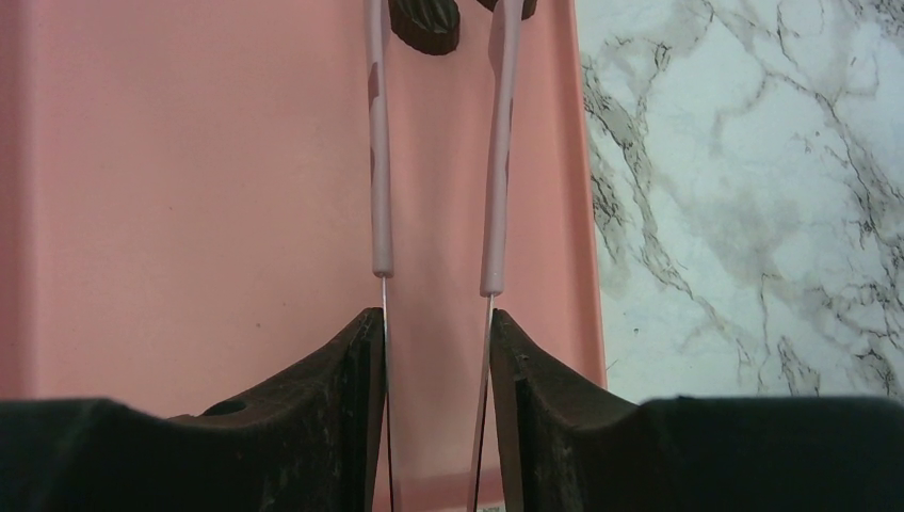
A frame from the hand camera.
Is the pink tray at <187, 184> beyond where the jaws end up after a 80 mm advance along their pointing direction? no
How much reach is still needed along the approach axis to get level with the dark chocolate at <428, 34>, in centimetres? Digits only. 11.0
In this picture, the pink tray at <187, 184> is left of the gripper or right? left
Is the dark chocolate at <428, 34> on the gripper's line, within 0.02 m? no
